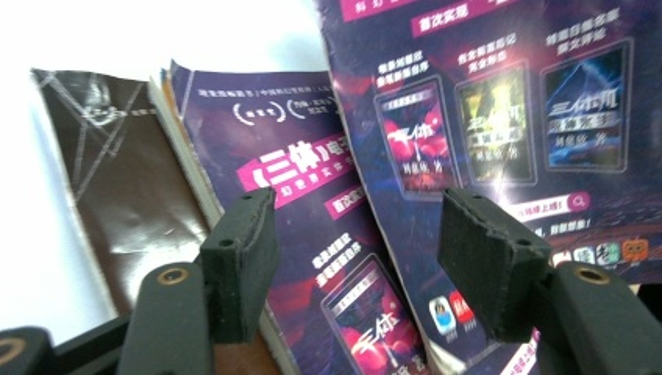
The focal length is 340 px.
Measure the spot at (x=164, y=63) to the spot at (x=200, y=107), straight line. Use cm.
About 5.2 cm.
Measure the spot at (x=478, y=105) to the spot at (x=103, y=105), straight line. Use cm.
About 16.9 cm.
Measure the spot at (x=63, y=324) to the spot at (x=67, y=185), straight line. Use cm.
About 4.8 cm.
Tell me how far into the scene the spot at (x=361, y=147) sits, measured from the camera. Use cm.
Maybe 18.3 cm.
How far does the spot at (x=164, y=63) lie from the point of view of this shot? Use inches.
Depth: 7.3 in.
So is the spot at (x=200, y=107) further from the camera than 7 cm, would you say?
Yep
